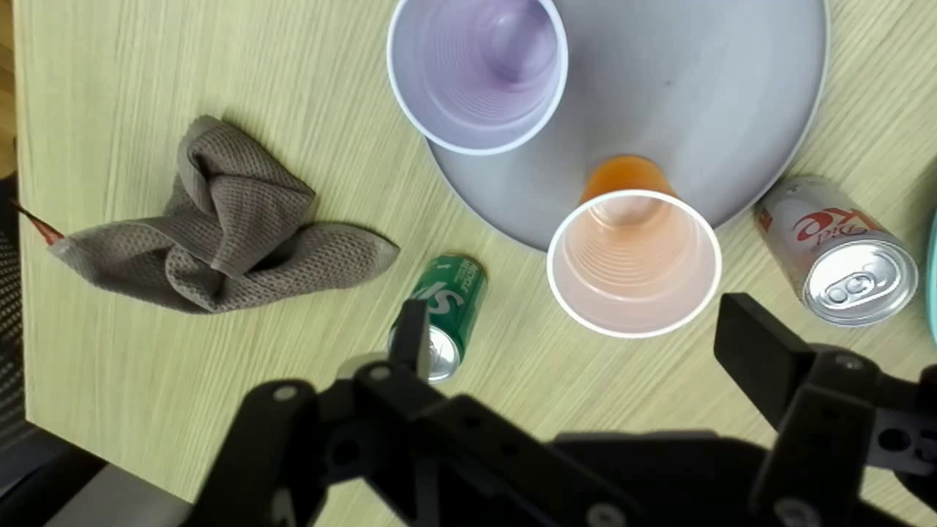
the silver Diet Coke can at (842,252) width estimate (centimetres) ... 6
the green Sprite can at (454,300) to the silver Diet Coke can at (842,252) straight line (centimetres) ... 24
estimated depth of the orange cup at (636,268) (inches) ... 14
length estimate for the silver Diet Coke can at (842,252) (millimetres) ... 108
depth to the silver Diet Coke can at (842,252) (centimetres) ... 28
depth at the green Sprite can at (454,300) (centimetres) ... 39
